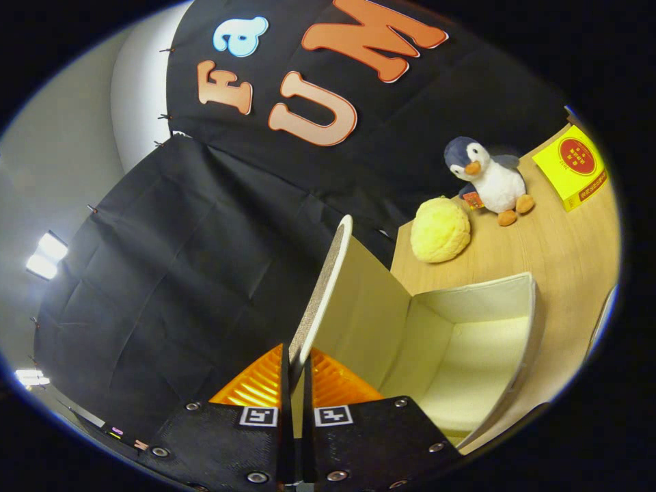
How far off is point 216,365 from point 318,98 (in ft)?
3.748

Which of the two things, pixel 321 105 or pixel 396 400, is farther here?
pixel 321 105

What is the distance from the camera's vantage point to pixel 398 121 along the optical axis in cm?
57.4

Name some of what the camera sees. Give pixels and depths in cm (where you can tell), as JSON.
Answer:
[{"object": "yellow fluffy ball", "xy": [440, 231], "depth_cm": 45.2}, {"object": "yellow carton", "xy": [572, 167]}, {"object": "wooden table", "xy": [560, 246]}, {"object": "cream storage box", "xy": [523, 321]}, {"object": "plush penguin", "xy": [488, 179]}]

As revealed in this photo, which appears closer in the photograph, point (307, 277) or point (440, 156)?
point (440, 156)

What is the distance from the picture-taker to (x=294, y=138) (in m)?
0.789

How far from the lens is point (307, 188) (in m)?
1.040

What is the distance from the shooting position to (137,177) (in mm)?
735

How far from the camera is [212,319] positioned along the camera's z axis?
71.4cm

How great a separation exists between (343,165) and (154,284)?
0.923 meters

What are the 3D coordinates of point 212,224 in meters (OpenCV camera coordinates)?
(-0.472, -0.108, 0.837)

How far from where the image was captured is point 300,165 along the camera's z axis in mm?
932

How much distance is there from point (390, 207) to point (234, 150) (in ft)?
2.672

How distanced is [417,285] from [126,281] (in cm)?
102.4

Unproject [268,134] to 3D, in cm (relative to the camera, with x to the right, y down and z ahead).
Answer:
(-23.0, -53.8, 80.9)

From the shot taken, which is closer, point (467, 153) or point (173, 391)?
point (467, 153)

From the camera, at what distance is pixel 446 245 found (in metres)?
0.453

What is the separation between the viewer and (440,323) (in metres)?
0.324
